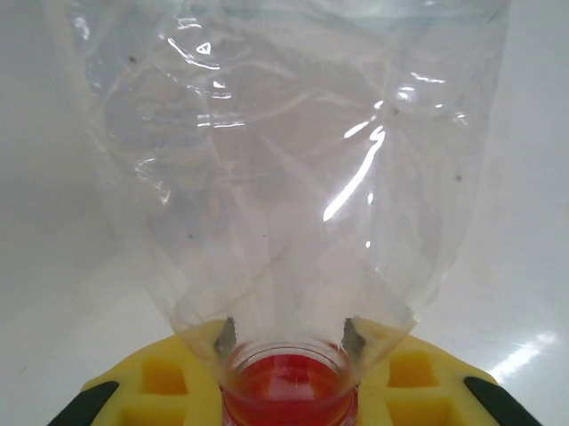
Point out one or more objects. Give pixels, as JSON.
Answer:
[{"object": "red cap", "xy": [289, 383]}]

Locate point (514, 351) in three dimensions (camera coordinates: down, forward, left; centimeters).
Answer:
(7.3, 18.3, -12.1)

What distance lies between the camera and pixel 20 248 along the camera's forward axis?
0.175 m

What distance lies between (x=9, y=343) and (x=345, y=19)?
0.799 ft

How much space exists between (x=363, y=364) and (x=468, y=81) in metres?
0.184

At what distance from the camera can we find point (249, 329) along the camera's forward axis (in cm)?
18.3

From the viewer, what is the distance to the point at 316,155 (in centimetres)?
19.0

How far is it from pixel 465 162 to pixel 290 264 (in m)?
0.111

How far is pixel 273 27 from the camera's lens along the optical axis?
19.1cm

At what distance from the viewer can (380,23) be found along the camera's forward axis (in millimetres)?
194

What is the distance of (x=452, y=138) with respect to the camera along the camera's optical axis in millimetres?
192

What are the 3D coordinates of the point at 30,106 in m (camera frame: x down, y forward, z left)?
(-0.055, 0.181, 0.133)

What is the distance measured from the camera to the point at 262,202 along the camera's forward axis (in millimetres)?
188

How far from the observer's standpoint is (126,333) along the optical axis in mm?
174

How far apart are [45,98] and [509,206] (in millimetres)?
254
